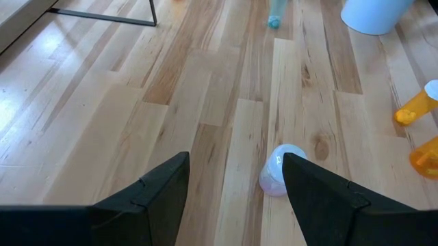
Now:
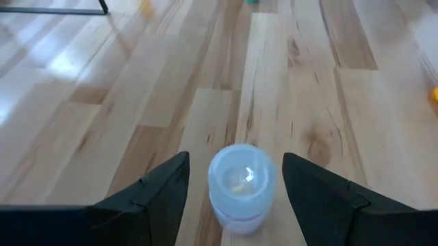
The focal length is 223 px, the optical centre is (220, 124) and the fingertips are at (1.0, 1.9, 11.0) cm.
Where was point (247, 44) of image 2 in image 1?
[272, 66]
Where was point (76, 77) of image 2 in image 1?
[143, 81]
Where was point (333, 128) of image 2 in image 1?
[331, 134]
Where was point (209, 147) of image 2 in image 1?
[251, 142]
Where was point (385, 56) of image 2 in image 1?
[369, 84]
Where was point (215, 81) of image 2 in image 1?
[250, 94]
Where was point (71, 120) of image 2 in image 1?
[148, 116]
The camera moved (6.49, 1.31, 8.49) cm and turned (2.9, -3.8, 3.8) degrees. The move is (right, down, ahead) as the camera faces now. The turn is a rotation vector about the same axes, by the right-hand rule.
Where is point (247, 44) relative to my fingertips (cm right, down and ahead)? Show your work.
Match in image 1: (272, 66)
Lens distortion: small
With the camera's turn undone = (272, 66) rotated by (-2.9, 3.8, -3.8) degrees = (283, 73)
Disparity in x = 283 - 247 = 36 px
Pixels from centre = 283 - 220 = 63 px
Depth = (focal length * move right - pixels from centre * move ahead) / disparity = (223 * 6.49 - 63 * 8.49) / 36 = (1447.27 - 534.87) / 36 = 912.4 / 36 = 25.3 cm
Right of the camera = (x - centre x) * depth / focal length = (247 - 220) * 25.3 / 223 = 3.1 cm
Down from the camera = (y - centre y) * depth / focal length = (44 - 124) * 25.3 / 223 = -9.1 cm
Offset = (right, down, depth) - fingertips = (3.1, -9.1, 25.3) - (1.0, 1.9, 11.0) = (2.1, -11.0, 14.3) cm
Is that point where the fingertips would close? no
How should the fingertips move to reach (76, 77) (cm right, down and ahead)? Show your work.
Match in image 1: (143, 81)
Lens distortion: small
With the camera's turn undone = (143, 81) rotated by (-2.9, 3.8, -3.8) degrees = (158, 98)
Disparity in x = 158 - 76 = 82 px
Pixels from centre = 158 - 220 = -62 px
Depth = (focal length * move right - pixels from centre * move ahead) / disparity = (223 * 6.49 - (-62) * 8.49) / 82 = (1447.27 - (-526.38)) / 82 = 1973.65 / 82 = 24.1 cm
Right of the camera ≈ -15.8 cm
Down from the camera ≈ -5.2 cm
Offset = (right, down, depth) - fingertips = (-15.8, -5.2, 24.1) - (1.0, 1.9, 11.0) = (-16.8, -7.1, 13.1) cm
Is that point where the fingertips would close? no
